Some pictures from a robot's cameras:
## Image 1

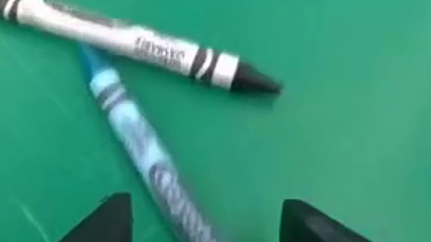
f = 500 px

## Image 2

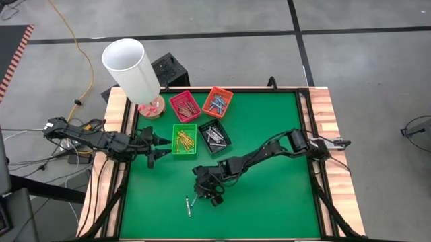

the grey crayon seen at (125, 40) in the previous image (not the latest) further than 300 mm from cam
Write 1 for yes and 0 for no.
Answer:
0
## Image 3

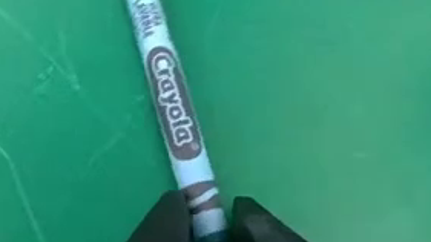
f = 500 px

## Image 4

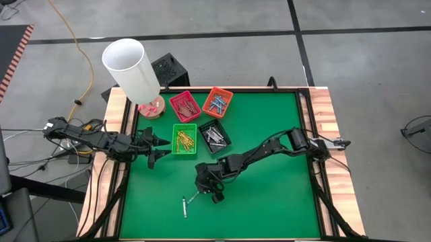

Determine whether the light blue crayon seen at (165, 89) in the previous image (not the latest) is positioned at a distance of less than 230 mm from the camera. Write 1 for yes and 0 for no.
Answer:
1
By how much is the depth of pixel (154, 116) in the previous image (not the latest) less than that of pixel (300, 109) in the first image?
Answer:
30 mm
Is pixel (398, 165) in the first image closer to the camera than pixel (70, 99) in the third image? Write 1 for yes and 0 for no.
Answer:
0
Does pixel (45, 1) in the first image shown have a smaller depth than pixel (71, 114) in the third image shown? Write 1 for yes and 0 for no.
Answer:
0
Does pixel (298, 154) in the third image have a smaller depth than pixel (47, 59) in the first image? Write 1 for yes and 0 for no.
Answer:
1
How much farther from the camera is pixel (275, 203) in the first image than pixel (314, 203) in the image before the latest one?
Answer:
21 mm
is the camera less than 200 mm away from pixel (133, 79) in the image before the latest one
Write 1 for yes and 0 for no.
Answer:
1
